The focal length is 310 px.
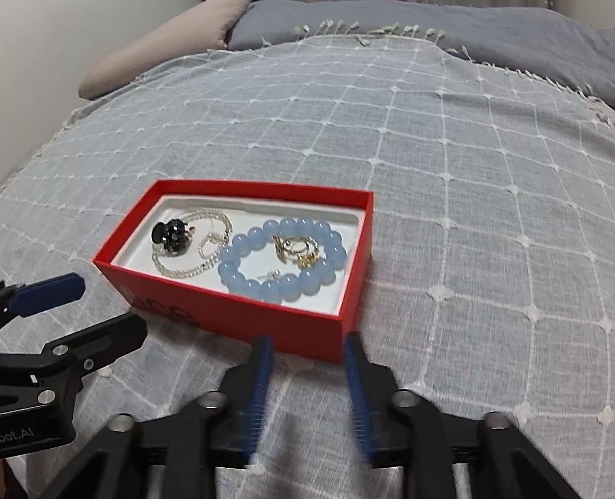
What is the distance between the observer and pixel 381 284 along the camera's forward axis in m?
0.21

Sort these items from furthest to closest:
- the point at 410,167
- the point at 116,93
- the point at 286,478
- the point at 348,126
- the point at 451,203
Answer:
the point at 116,93 > the point at 348,126 > the point at 410,167 > the point at 451,203 > the point at 286,478

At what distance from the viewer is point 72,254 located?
28.1 cm

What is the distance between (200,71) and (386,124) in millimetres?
535

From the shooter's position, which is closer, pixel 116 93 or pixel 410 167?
pixel 410 167

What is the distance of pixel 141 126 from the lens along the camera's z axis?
0.48m

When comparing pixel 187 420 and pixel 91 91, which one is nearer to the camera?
pixel 187 420

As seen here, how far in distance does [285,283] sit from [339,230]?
48mm

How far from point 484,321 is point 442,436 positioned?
14.1 centimetres

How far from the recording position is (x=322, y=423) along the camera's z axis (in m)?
0.15

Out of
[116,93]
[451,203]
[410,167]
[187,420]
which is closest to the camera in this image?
[187,420]

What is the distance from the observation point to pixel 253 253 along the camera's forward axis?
0.19 m

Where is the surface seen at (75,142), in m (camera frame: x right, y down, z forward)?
(-0.536, -0.254, 0.540)

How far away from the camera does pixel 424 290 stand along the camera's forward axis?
0.648 feet

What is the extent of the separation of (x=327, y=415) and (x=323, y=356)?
0.114 feet

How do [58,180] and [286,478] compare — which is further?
[58,180]

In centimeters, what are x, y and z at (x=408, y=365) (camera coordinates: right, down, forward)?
(5.9, 6.7, 16.6)

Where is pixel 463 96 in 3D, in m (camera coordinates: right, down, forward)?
(0.223, -0.224, 0.368)

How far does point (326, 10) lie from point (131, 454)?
1031 millimetres

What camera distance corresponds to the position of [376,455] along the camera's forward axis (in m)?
0.06

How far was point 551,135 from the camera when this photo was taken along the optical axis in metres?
0.31

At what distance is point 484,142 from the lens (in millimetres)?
308

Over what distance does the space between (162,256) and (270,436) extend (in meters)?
0.14
